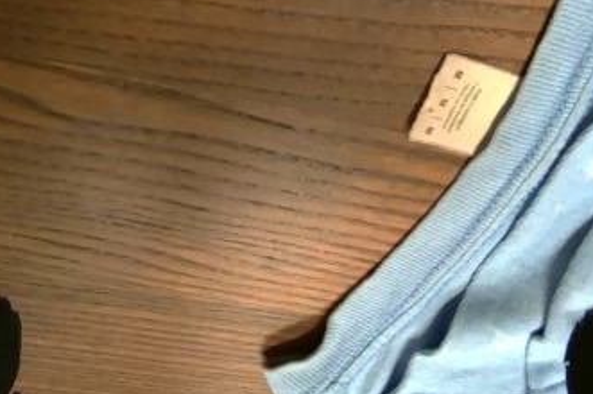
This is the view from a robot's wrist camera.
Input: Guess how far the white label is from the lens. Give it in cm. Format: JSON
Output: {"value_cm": 15.9}
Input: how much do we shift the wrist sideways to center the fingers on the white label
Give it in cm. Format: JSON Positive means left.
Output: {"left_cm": -4.8}
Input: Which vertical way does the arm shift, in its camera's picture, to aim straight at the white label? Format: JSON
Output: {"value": "up"}
